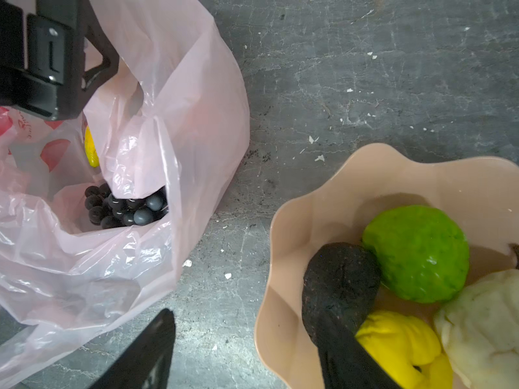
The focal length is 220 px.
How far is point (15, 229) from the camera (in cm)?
18.1
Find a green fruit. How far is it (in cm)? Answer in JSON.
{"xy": [416, 241], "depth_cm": 16.7}
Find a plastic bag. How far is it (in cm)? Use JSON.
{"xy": [27, 249], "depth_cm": 18.2}
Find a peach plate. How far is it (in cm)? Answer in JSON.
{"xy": [477, 188], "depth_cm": 18.3}
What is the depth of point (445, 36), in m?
0.27
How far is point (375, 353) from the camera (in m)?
0.16
